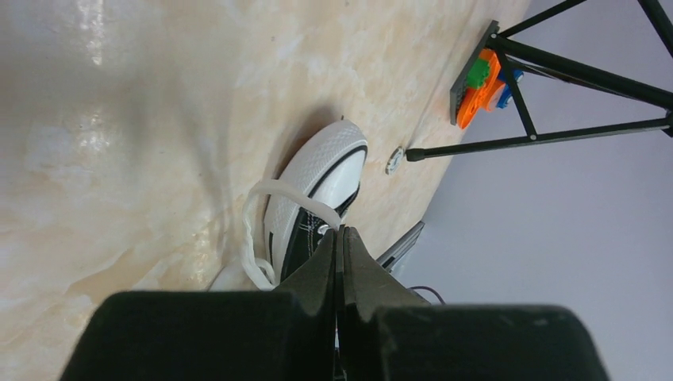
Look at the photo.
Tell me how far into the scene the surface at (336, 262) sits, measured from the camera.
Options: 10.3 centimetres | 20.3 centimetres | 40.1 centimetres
10.3 centimetres
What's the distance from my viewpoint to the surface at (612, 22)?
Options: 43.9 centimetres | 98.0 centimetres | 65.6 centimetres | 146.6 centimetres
65.6 centimetres
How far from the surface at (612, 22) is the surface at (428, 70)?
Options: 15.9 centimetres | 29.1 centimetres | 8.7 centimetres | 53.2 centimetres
53.2 centimetres
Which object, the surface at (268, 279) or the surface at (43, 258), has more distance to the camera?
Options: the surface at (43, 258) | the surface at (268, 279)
the surface at (268, 279)
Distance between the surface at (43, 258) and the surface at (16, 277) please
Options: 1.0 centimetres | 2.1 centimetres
1.0 centimetres
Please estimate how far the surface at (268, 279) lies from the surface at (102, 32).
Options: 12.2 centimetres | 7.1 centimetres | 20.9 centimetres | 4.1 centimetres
20.9 centimetres
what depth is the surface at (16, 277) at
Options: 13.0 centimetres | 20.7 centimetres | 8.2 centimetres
13.0 centimetres
